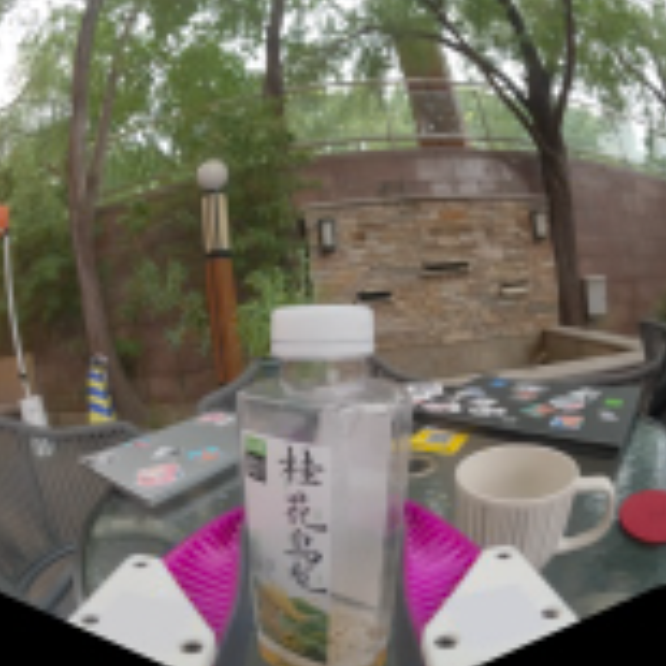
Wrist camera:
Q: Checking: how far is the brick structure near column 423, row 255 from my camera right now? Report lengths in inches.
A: 127.2 inches
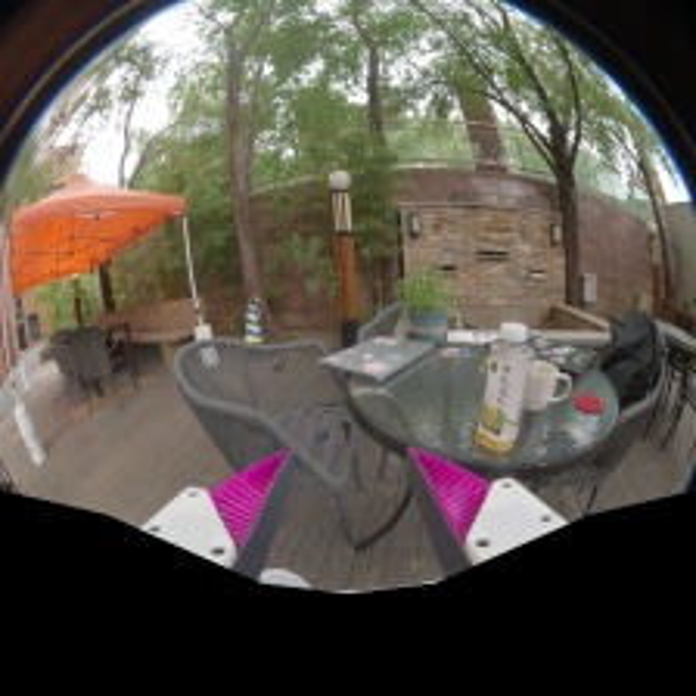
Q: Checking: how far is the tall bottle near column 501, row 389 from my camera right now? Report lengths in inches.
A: 13.7 inches
